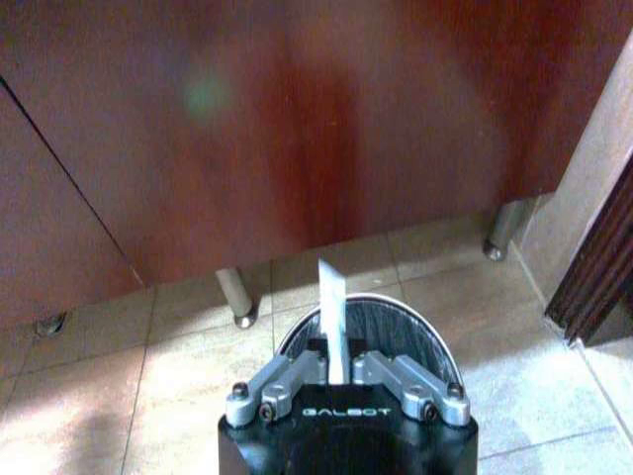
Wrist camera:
distance camera to the spot at x=100, y=416: 652 mm
the spot at x=112, y=150 camera distance: 404 mm
nearer to lens (the spot at x=275, y=324 / the spot at x=301, y=55): the spot at x=301, y=55
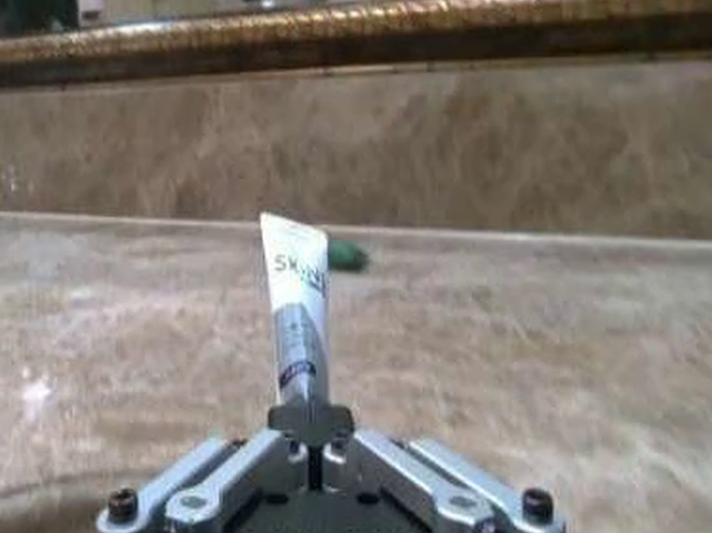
distance camera to the spot at x=316, y=35: 619 mm
the tube at x=296, y=315 camera distance: 241 mm
nearer to lens (the spot at x=707, y=311 / the spot at x=237, y=118): the spot at x=707, y=311
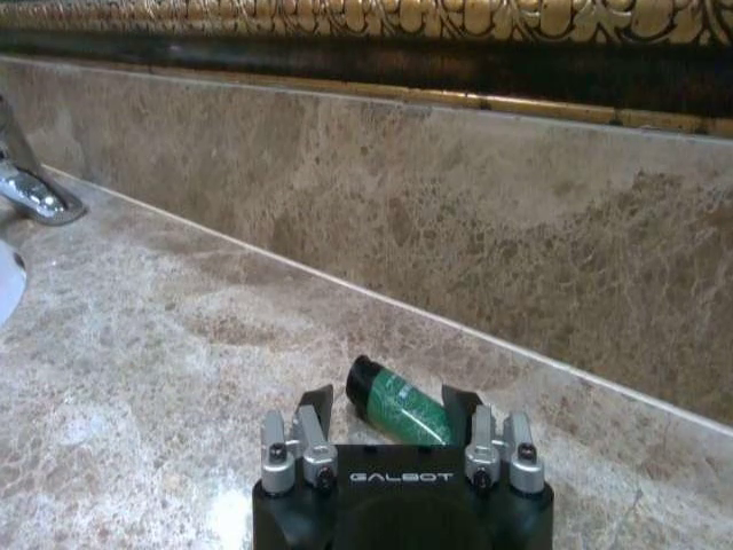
distance camera to the trash at x=396, y=406: 211 mm
the spot at x=143, y=480 camera distance: 211 mm
nearer to lens (the spot at x=108, y=229 / the spot at x=384, y=273): the spot at x=384, y=273
